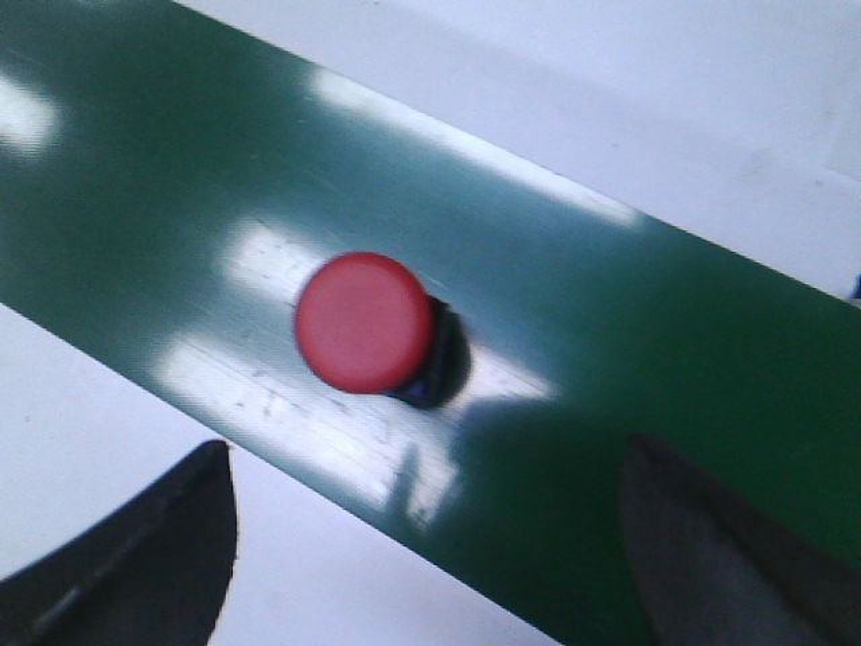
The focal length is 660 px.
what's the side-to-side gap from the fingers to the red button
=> The lateral offset of the red button from the gripper fingertips is 0.7 inches left.
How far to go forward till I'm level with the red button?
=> The approach-axis offset between the TCP and the red button is 2.0 inches.
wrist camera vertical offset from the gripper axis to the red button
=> The up/down offset of the red button from the tool axis, in the gripper's frame, is 0.5 inches up.
